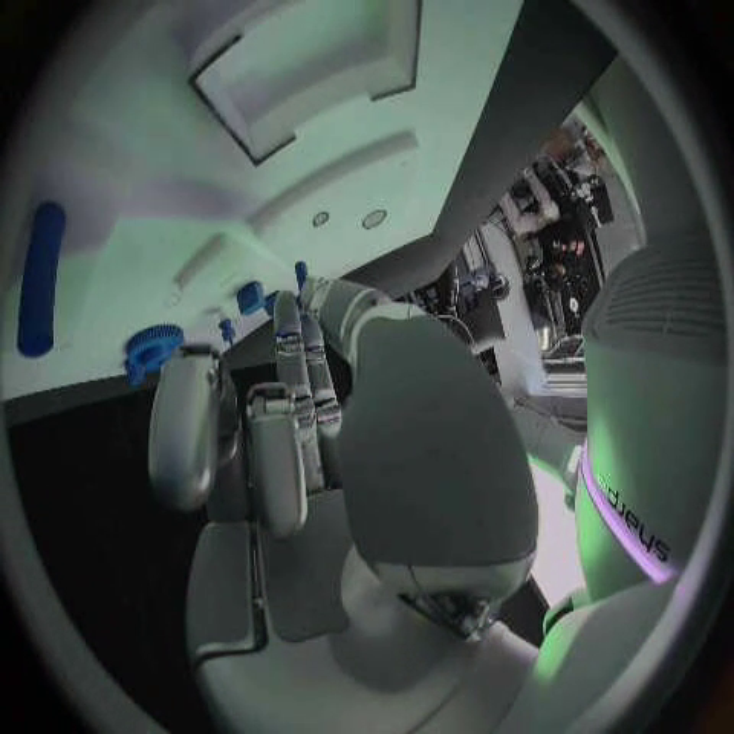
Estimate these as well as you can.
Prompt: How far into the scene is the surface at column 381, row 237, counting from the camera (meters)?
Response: 0.207 m.

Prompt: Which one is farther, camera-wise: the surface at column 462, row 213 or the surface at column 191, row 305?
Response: The surface at column 462, row 213 sits farther back.

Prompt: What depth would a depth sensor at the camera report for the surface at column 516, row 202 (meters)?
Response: The depth is 1.714 m.

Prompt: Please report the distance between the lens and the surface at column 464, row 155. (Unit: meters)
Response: 0.120 m or so.

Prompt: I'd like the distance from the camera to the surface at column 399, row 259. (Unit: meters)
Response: I'd estimate 0.305 m.

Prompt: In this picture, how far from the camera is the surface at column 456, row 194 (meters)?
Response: About 0.178 m from the camera.

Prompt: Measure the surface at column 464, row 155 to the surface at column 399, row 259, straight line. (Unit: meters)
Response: Around 0.187 m, point to point.

